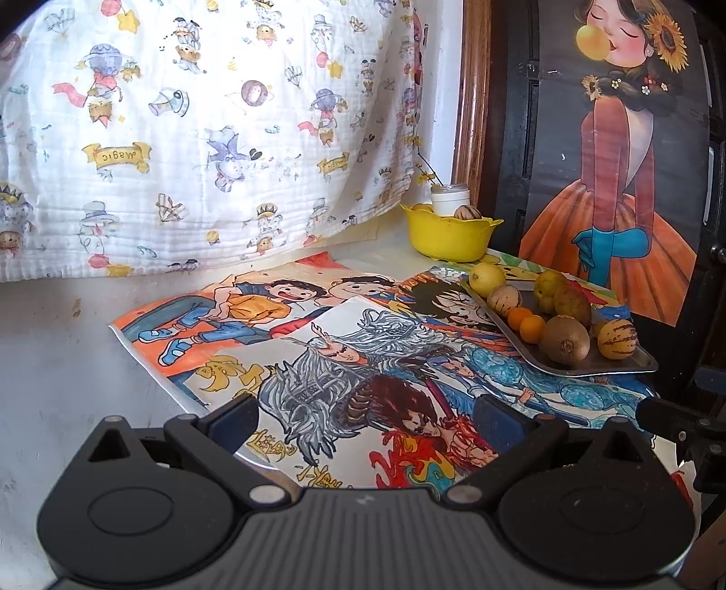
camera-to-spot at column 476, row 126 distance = 694mm
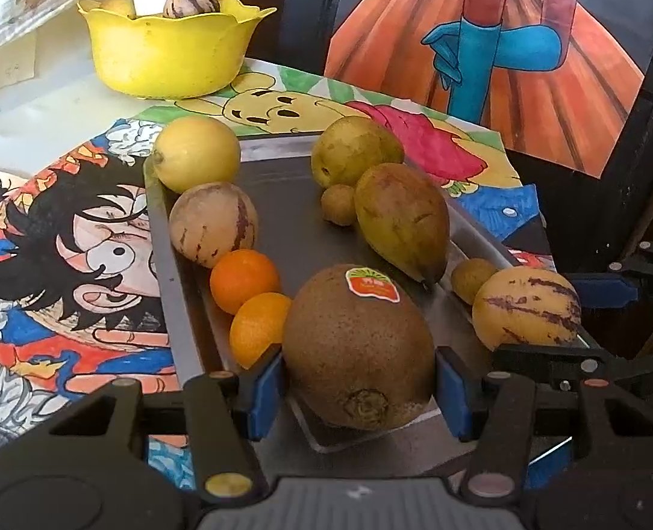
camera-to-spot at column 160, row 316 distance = 204mm
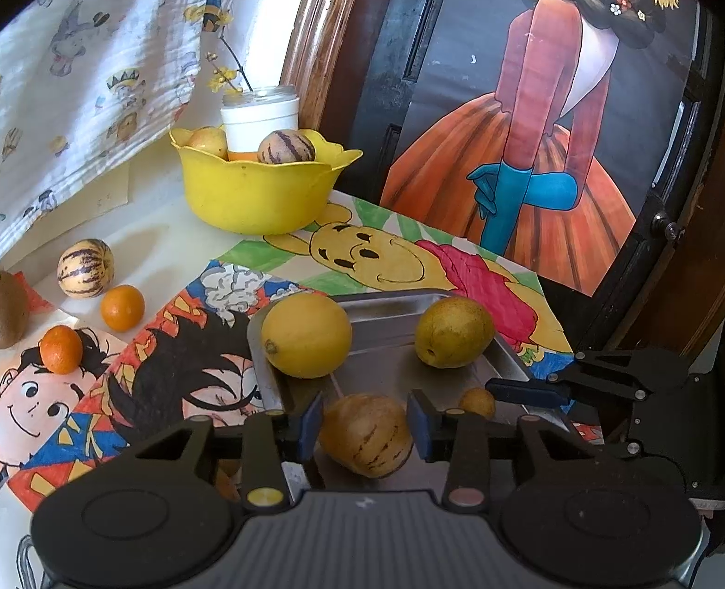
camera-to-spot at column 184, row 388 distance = 187mm
